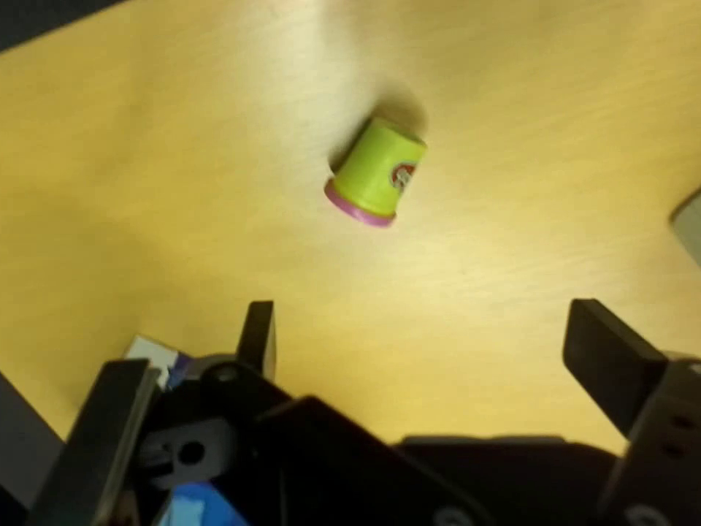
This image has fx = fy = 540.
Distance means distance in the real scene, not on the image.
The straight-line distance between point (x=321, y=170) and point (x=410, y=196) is 6 cm.
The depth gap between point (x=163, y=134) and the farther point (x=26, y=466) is 172 cm.
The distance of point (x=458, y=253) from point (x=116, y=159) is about 25 cm.
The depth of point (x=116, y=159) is 37 cm.
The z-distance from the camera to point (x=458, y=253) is 40 cm.
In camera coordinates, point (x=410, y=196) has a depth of 37 cm.
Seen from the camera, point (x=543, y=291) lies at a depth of 41 cm.
